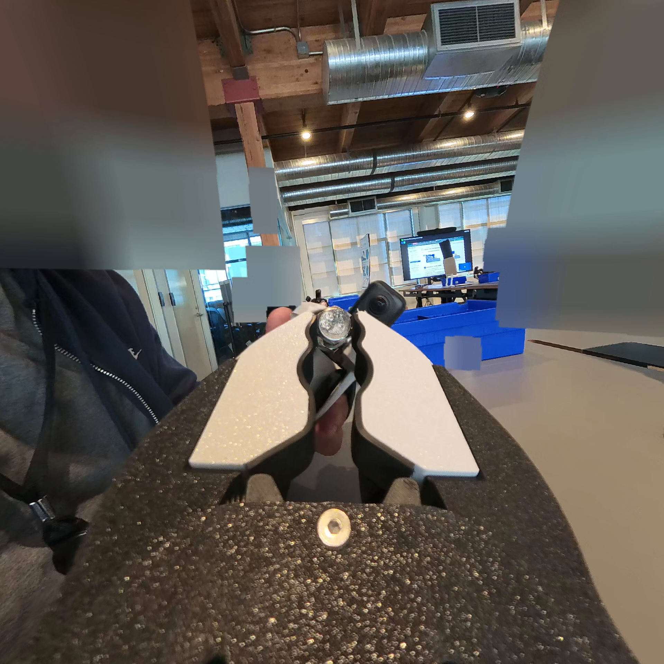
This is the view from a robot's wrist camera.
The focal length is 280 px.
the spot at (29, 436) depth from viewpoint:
0.2m.
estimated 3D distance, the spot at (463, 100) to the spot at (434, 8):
2.3m.
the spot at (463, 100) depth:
3.9m.
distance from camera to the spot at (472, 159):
4.9m.
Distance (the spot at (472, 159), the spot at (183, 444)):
6.2m.
